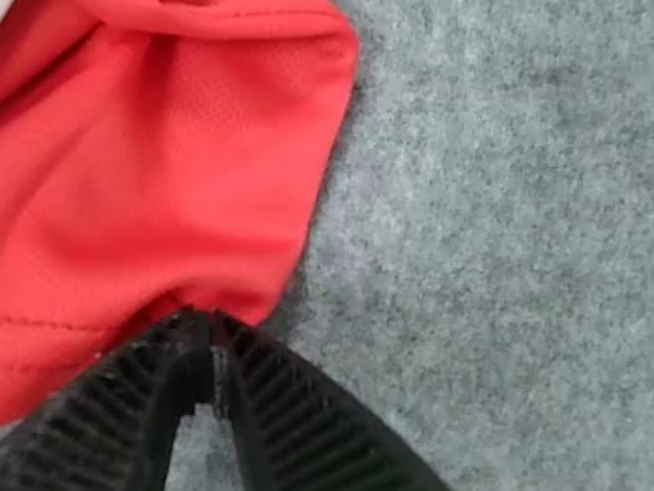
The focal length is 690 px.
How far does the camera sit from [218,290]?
135 mm

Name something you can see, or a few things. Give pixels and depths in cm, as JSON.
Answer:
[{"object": "red shirt", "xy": [133, 172], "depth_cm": 13.1}]

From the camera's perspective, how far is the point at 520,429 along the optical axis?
0.15 meters

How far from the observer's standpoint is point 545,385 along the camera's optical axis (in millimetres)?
154

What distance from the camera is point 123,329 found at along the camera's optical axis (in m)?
0.13

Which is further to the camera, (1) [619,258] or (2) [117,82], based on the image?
(1) [619,258]

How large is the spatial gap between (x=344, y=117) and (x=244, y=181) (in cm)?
2.9

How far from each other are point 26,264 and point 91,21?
0.161 ft

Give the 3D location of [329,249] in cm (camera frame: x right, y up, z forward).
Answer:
(0.0, -0.1, 14.7)

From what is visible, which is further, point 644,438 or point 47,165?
point 644,438

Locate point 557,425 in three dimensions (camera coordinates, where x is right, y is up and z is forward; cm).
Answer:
(4.9, -3.8, 15.4)

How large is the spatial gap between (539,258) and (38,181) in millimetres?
107

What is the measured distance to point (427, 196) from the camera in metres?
0.15

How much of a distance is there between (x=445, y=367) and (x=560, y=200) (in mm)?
45

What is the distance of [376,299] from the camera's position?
0.484 feet

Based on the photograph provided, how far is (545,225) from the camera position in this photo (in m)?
0.16

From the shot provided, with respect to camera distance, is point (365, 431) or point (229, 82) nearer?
point (365, 431)

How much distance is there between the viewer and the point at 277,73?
0.462ft
